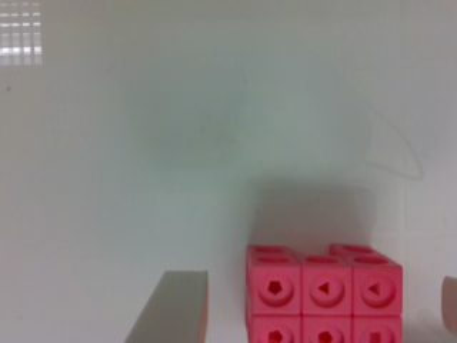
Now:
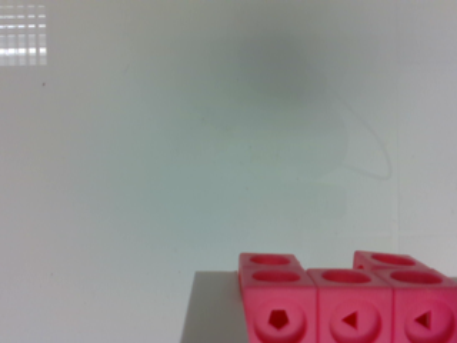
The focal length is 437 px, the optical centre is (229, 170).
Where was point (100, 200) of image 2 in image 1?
[75, 227]
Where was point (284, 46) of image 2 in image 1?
[300, 35]
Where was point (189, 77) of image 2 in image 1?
[183, 75]
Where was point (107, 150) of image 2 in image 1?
[83, 166]
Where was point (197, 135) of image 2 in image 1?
[194, 145]
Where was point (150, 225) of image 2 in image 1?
[137, 256]
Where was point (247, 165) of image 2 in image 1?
[256, 182]
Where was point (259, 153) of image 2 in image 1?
[270, 168]
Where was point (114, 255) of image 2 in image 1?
[93, 294]
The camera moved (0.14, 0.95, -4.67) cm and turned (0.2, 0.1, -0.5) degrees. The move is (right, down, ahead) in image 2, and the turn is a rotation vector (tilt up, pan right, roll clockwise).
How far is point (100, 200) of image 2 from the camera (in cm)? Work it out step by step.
Match in image 1: (75, 227)
Lens distortion: small
With the camera's turn undone = (75, 227) rotated by (-0.2, -0.1, 0.5) degrees = (74, 227)
Disparity in y = 227 − 200 = 27 px
Pixels from centre = 227 − 170 = 57 px
Depth = (focal length × move down − pixels from centre × move ahead) ÷ disparity = (437 × 0.95 − 57 × (-4.67)) ÷ 27 = (415.15 − (-266.19)) ÷ 27 = 681.34 ÷ 27 = 25.2 cm
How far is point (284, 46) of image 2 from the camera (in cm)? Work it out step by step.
Match in image 1: (300, 35)
Lens distortion: small
With the camera's turn undone = (300, 35) rotated by (-0.2, -0.1, 0.5) degrees = (300, 37)
Disparity in x = 300 − 284 = 16 px
Pixels from centre = 300 − 229 = 71 px
Depth = (focal length × move right − pixels from centre × move ahead) ÷ disparity = (437 × 0.14 − 71 × (-4.67)) ÷ 16 = (61.18 − (-331.57)) ÷ 16 = 392.75 ÷ 16 = 24.5 cm
